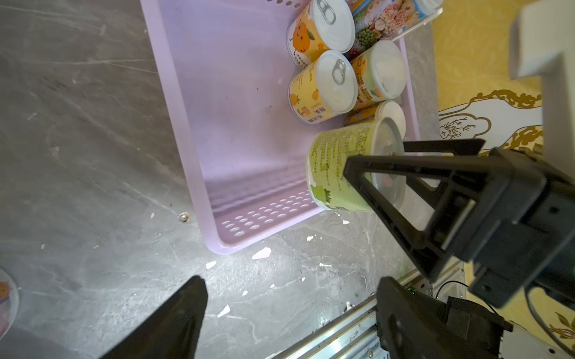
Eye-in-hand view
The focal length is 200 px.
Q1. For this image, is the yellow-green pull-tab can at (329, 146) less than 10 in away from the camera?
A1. yes

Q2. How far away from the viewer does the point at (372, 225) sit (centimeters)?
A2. Around 37.9 cm.

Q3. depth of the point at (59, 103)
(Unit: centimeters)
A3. Maybe 16.8 cm.

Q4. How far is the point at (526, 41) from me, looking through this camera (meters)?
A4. That's 0.468 m.

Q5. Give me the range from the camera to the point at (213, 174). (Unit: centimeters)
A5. Its depth is about 23.0 cm.

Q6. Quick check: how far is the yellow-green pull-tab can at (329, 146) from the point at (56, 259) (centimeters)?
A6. Estimated: 24.0 cm.

